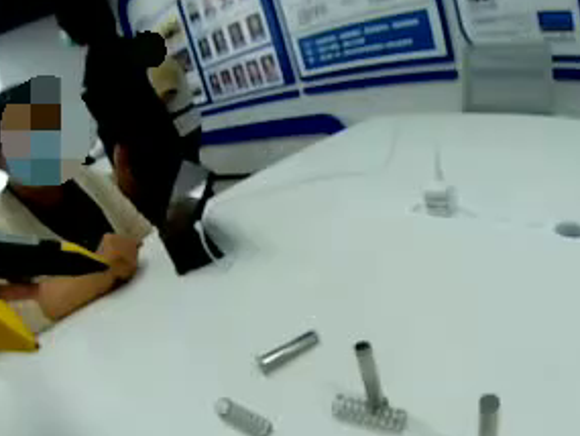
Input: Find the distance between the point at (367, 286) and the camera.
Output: 423 mm
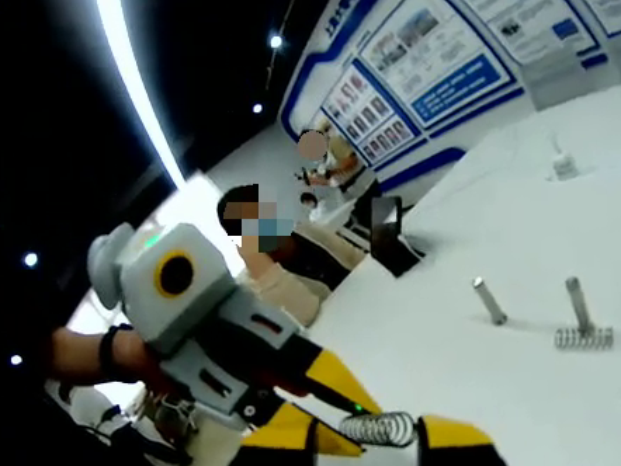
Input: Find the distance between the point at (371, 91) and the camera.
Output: 2822 mm
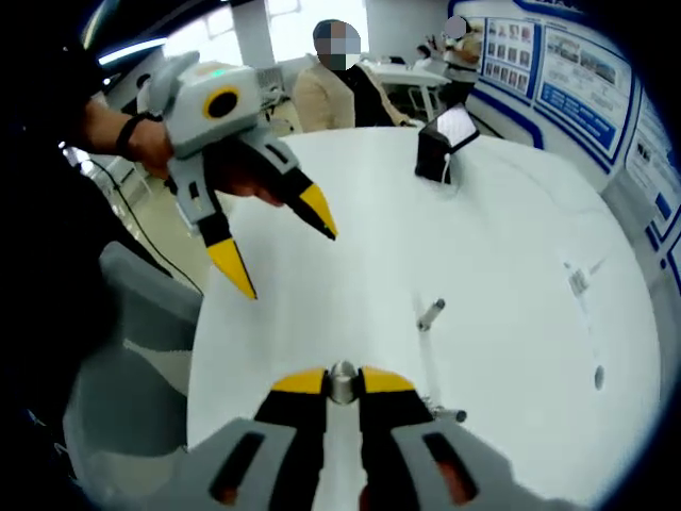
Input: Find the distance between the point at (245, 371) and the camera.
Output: 211 mm
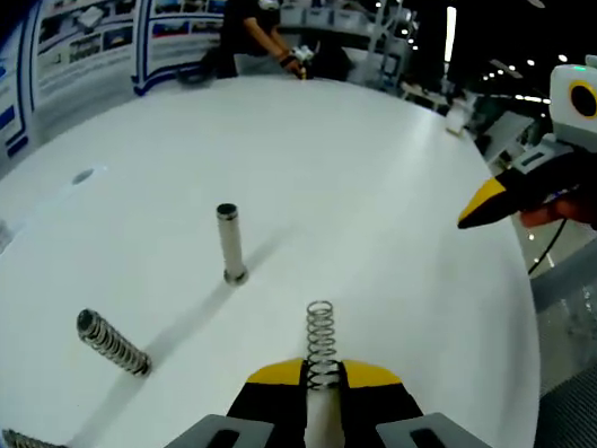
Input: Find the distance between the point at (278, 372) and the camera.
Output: 84 mm
